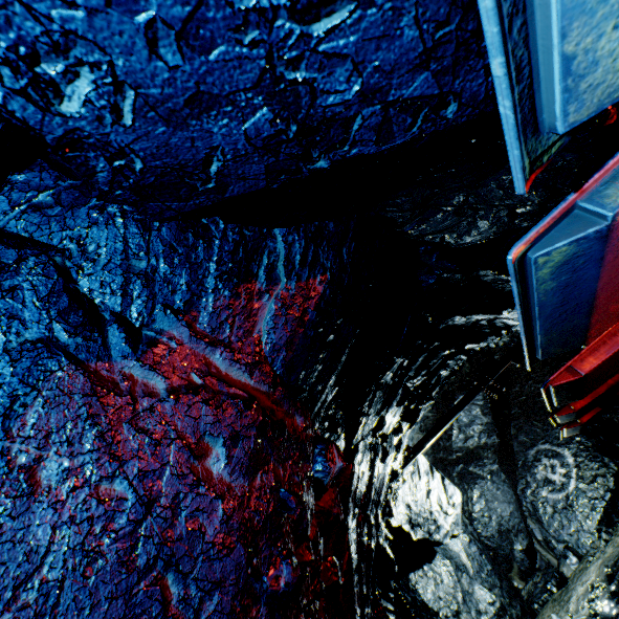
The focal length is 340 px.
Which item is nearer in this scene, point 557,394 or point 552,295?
point 552,295

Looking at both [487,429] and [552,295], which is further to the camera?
[487,429]

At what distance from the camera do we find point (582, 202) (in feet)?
4.83

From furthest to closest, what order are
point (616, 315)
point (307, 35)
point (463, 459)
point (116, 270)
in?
1. point (463, 459)
2. point (616, 315)
3. point (116, 270)
4. point (307, 35)

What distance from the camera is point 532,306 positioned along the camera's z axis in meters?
1.99

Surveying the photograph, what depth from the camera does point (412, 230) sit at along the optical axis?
257 cm

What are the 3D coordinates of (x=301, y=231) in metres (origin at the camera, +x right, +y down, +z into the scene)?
(-0.05, -0.43, 1.85)

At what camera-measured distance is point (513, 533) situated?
12.6 m

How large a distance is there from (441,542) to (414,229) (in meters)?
9.91

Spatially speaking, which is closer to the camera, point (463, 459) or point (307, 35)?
point (307, 35)

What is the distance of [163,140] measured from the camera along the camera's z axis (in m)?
0.77

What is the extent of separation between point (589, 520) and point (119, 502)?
15.3m

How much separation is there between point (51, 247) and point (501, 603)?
14793 millimetres

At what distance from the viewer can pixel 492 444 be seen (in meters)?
14.0

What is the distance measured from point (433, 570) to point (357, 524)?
32.7 feet

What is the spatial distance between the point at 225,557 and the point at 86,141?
1552 mm

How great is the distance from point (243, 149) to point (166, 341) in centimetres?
102

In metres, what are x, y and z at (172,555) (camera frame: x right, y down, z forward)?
(-0.53, 0.94, 1.29)

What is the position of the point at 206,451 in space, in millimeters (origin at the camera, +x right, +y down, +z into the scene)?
(-456, 629, 1494)

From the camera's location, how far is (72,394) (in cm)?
122

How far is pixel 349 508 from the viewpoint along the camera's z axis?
11.3 feet

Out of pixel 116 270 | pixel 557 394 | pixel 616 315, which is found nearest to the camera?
pixel 116 270

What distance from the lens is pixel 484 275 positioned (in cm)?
377
